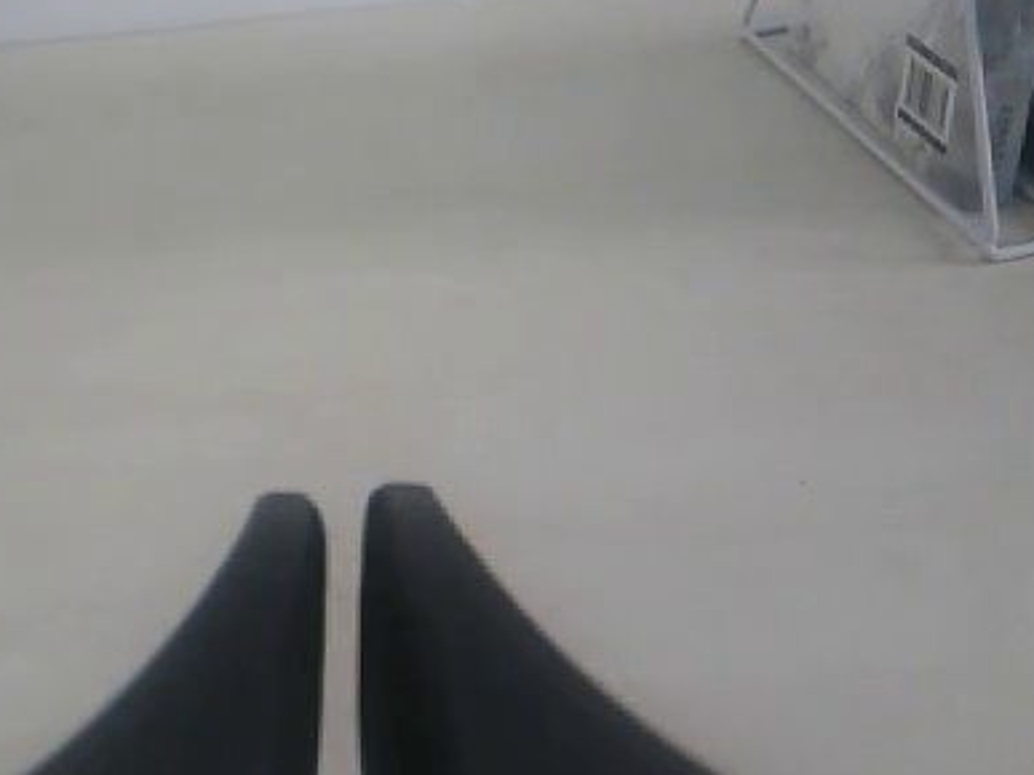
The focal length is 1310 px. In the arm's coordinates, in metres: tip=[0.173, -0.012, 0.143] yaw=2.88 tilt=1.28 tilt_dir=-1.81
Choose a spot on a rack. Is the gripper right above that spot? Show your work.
Rack: at (989, 233)
Where the gripper would land: below the image
Offset right in the image: about 0.210 m
Offset up in the image: about 0.302 m
Image right, in the arm's axes = (cos(yaw), sin(yaw)) = (cos(2.88), sin(2.88)) = (-0.966, 0.259)
Image up, in the arm's axes = (-sin(yaw), cos(yaw)) = (-0.259, -0.966)
Move = offset right * image right + offset up * image up = 0.210 * (-0.966, 0.259) + 0.302 * (-0.259, -0.966) = (-0.281, -0.237) m
New position = tip + move = (0.173, -0.012) + (-0.281, -0.237) = (-0.108, -0.249) m
Length of the move = sqrt((-0.281)^2 + (-0.237)^2) = 0.368 m
Lined up (within 0.02 m)? 0.368 >= 0.02, so no
